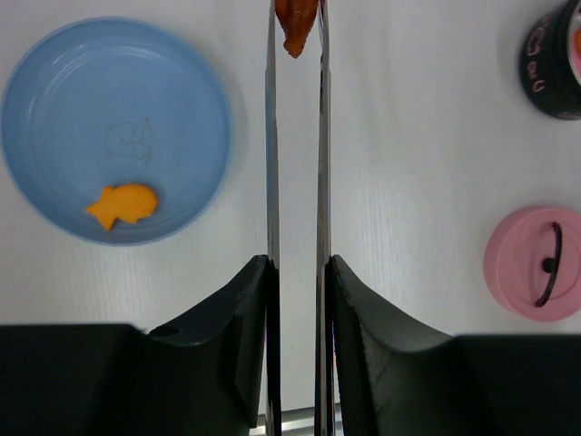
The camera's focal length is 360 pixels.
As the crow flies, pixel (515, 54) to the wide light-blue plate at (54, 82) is 45 cm.
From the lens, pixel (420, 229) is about 37 cm away.
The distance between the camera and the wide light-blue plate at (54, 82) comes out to 32 cm.
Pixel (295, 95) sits 35 cm from the camera.
